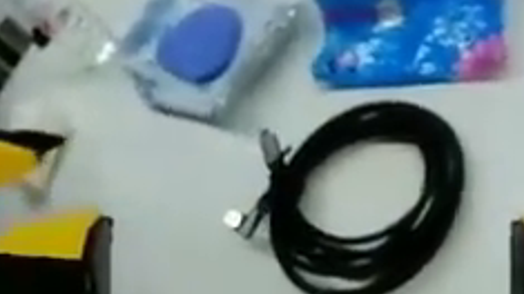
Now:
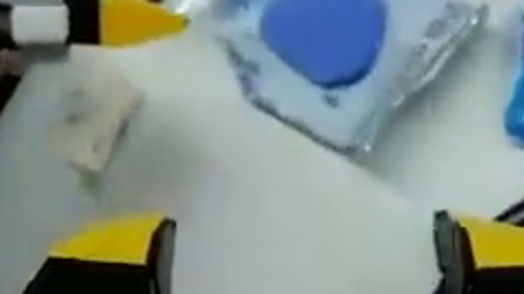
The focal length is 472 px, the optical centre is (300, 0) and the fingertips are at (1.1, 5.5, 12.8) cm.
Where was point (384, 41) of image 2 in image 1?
[240, 44]
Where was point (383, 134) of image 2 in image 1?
[234, 101]
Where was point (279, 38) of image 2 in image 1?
[169, 59]
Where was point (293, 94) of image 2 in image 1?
[178, 93]
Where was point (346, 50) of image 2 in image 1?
[213, 54]
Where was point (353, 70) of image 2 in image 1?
[217, 66]
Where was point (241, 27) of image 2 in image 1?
[144, 58]
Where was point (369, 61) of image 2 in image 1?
[228, 58]
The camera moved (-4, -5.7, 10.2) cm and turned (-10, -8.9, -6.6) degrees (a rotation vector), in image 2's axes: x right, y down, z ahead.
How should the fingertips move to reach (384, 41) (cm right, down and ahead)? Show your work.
In image 1: (240, 44)
Lens distortion: small
Without the rotation = (240, 44) rotated by (10, 8.9, 6.6) degrees = (314, -42)
Disparity in y = -42 − 41 = -83 px
Pixels from centre = -42 − 0 = -42 px
Depth = (focal length × move down − pixels from centre × move ahead) / disparity = (472 × (-5.7) − (-42) × 10.2) / (-83) = (-2690.4 − (-428.4)) / (-83) = -2262 / (-83) = 27.3 cm
Right of the camera = (x − centre x) × depth / focal length = (384 − 300) × 27.3 / 472 = 4.9 cm
Down from the camera = (y − centre y) × depth / focal length = (41 − 0) × 27.3 / 472 = 2.4 cm
From the fingertips = (right, down, depth) − fingertips = (4.9, 2.4, 27.3) − (1.1, 5.5, 12.8) = (3.8, -3.1, 14.5) cm
If I closed now, would that point be between the fingertips? no
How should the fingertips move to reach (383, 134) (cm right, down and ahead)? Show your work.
In image 1: (234, 101)
Lens distortion: small
Without the rotation = (234, 101) rotated by (10, 8.9, 6.6) degrees = (302, 13)
Disparity in y = 13 − 134 = -121 px
Pixels from centre = 13 − 0 = 13 px
Depth = (focal length × move down − pixels from centre × move ahead) / disparity = (472 × (-5.7) − 13 × 10.2) / (-121) = (-2690.4 − 132.6) / (-121) = -2823 / (-121) = 23.3 cm
Right of the camera ≈ 4.3 cm
Down from the camera ≈ 6.9 cm
From the fingertips = (right, down, depth) − fingertips = (4.3, 6.9, 23.3) − (1.1, 5.5, 12.8) = (3.2, 1.4, 10.5) cm
If I closed now, would that point be between the fingertips? no
